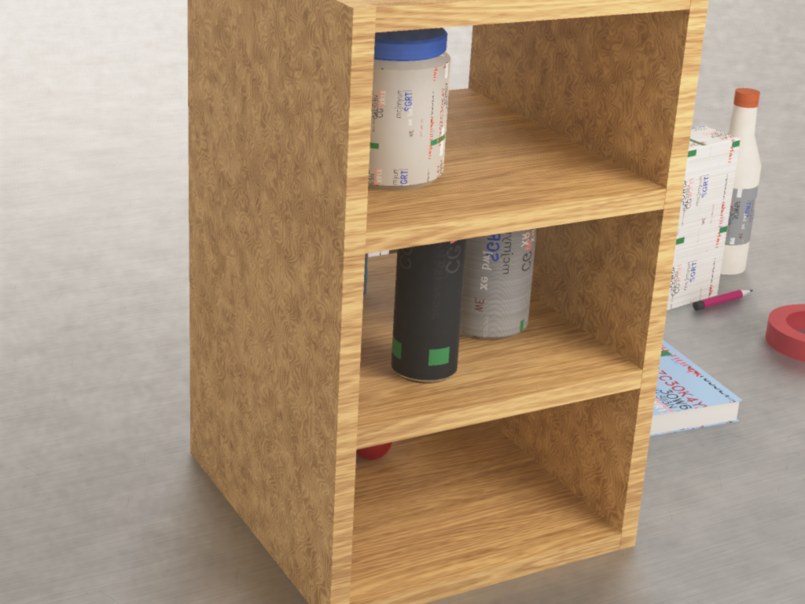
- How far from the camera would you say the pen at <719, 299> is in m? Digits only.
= 1.772
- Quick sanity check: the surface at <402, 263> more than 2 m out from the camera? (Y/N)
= N
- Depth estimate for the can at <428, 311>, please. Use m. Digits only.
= 1.130
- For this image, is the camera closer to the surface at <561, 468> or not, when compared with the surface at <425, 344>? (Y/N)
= N
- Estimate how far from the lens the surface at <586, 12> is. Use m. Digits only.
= 1.041
